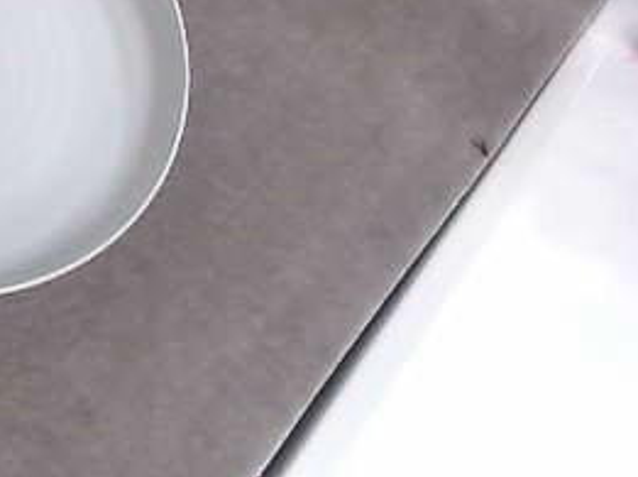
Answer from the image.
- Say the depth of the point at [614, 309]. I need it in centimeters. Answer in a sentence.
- The camera is separated from the point at [614, 309] by 48.6 cm.
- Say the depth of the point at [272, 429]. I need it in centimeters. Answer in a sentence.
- The camera is separated from the point at [272, 429] by 39.2 cm.
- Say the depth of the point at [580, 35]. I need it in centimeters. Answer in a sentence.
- The camera is separated from the point at [580, 35] by 53.2 cm.
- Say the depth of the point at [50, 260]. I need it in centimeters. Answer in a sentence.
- The camera is separated from the point at [50, 260] by 36.2 cm.
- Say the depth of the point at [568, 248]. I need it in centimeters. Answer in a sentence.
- The camera is separated from the point at [568, 248] by 48.5 cm.
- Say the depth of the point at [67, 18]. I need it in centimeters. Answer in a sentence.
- The camera is separated from the point at [67, 18] by 40.3 cm.
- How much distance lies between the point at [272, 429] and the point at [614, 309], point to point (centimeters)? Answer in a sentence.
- Taking depth into account, the point at [272, 429] and the point at [614, 309] are 17.1 cm apart.
